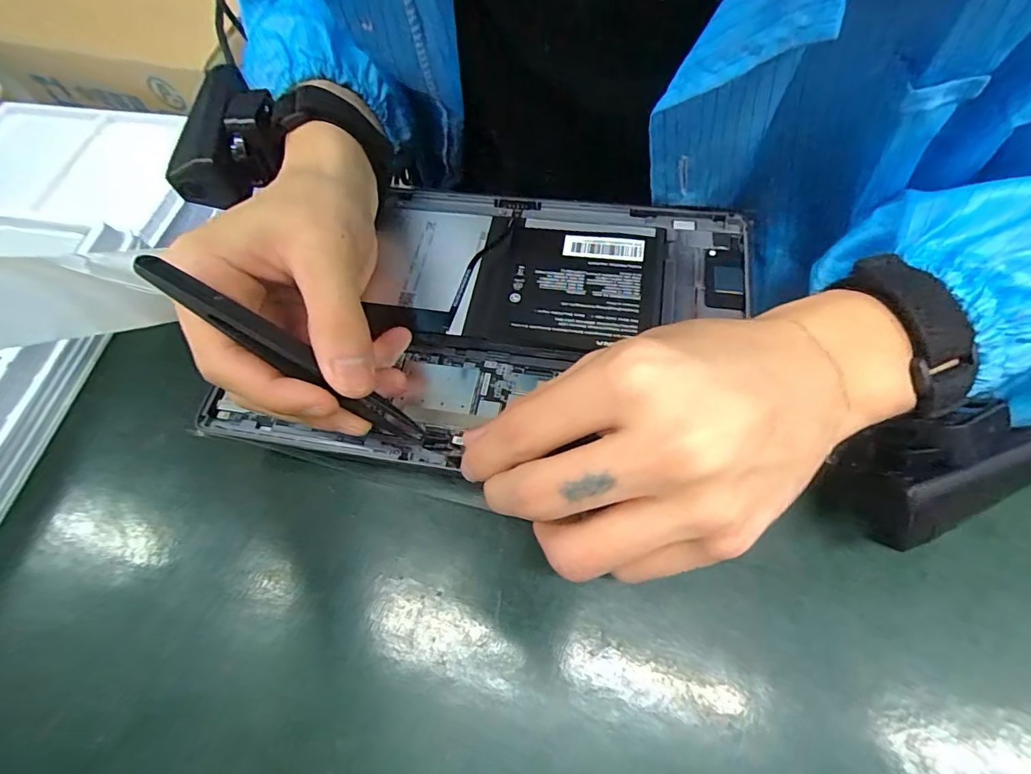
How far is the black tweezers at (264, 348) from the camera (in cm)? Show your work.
Edge pixels: (139, 256), (416, 440)
Actual size parallel to the image plane: about 12.4 cm
Size in the image = sqrt((416 - 139)^2 + (440 - 256)^2) = 333 px
Focal length: about 490 px
Distance from the camera = focal length * actual size / size in the image = 490 * 12.4 / 333 = 18.2 cm
